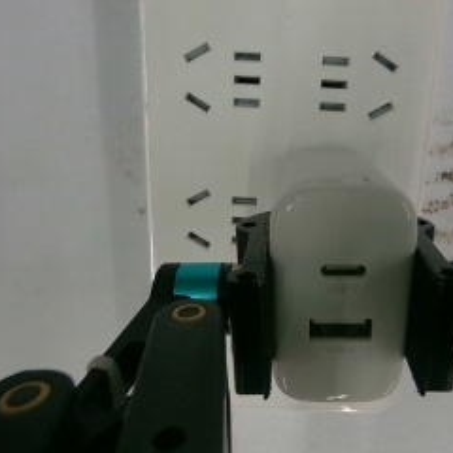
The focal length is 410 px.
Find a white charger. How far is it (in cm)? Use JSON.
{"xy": [342, 223], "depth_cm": 8.6}
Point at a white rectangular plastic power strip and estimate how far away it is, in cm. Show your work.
Position in the image: (282, 76)
Edge pixels: (148, 131), (425, 131)
Size in pixels = 425 − 148 = 277 px
Real size ≈ 8.3 cm
Depth = focal length × real size ÷ size in pixels = 410 × 8.3 ÷ 277 = 12.3 cm
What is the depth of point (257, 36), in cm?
11.4
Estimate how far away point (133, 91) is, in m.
0.145
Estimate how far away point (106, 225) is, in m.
0.159
